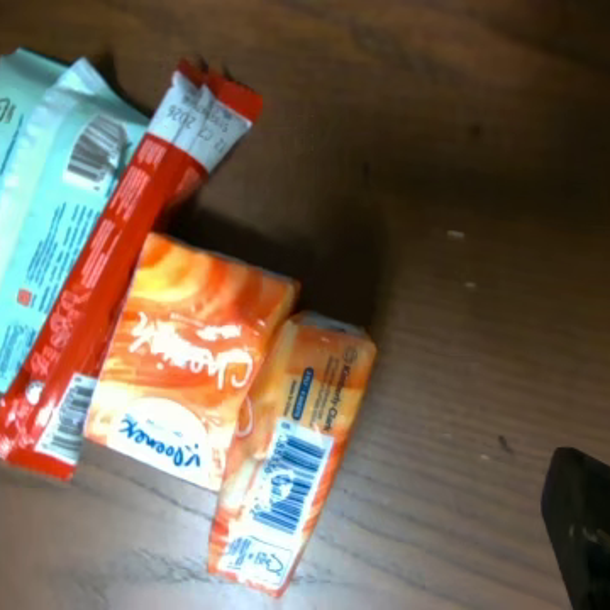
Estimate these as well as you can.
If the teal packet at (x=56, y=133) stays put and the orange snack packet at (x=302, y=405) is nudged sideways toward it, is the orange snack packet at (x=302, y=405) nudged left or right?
Left
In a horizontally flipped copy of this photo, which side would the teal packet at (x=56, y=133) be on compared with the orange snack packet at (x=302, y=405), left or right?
Right
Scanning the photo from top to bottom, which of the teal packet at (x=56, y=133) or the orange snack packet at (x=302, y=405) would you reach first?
The teal packet
